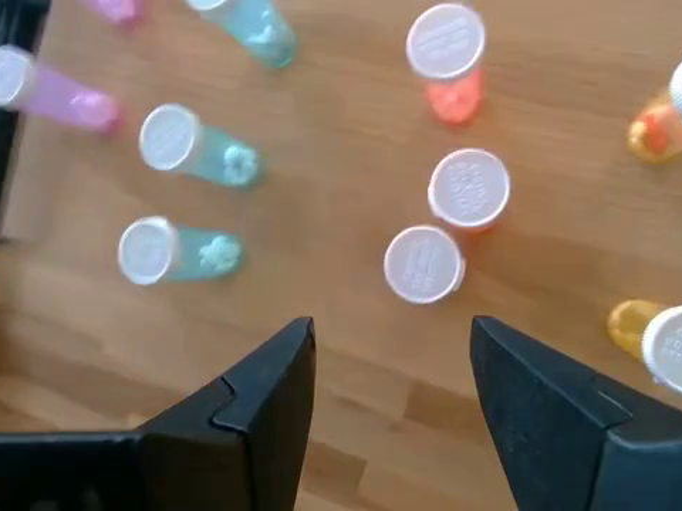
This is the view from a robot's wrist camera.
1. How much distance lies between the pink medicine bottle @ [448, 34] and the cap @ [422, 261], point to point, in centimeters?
Best guess: 7.7 cm.
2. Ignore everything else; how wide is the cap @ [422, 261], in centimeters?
Approximately 2.6 cm.
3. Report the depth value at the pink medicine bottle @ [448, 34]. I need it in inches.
6.1 in.
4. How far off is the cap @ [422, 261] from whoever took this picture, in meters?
The depth is 0.156 m.
